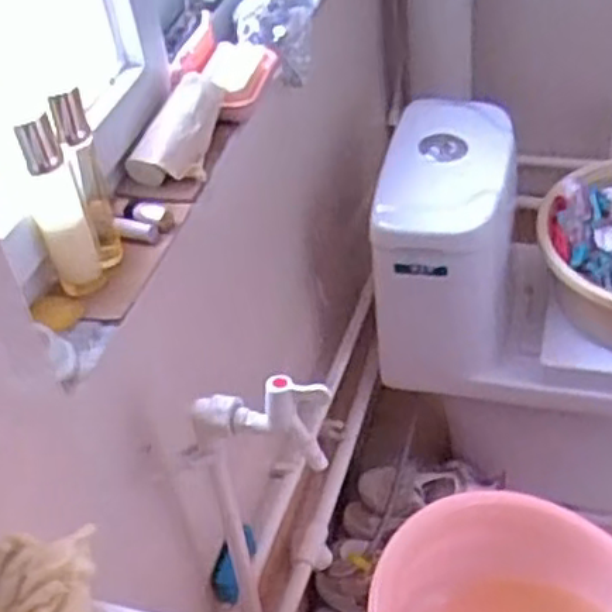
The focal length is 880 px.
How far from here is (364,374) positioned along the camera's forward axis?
146.4 cm

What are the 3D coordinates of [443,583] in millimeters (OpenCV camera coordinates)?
(174, 350, 1079)

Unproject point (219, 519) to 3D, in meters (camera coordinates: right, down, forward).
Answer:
(-0.112, 0.275, 1.119)

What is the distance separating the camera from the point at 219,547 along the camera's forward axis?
1134 mm

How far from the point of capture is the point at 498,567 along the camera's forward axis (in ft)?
3.563

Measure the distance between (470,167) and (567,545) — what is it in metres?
0.556

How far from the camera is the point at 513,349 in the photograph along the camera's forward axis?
1389mm

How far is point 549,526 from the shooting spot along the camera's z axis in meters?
1.062

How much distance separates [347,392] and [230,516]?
1.215ft

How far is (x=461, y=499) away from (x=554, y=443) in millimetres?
686

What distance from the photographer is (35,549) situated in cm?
56.8

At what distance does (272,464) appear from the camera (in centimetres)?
126.2

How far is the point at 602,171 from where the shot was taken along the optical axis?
1403 millimetres

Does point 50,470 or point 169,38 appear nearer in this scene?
point 50,470

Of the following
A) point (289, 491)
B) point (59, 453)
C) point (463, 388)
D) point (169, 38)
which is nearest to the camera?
point (59, 453)

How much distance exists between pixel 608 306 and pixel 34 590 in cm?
101.5

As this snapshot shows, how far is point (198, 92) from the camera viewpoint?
101.1cm

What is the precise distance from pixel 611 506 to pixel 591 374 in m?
0.494

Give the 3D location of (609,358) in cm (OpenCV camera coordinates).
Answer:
(46.3, 8.1, 132.6)

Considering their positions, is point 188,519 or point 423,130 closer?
point 188,519

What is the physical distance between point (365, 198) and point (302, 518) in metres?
0.779

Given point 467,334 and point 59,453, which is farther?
point 467,334

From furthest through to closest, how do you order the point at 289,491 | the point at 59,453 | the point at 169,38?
the point at 289,491 > the point at 169,38 > the point at 59,453
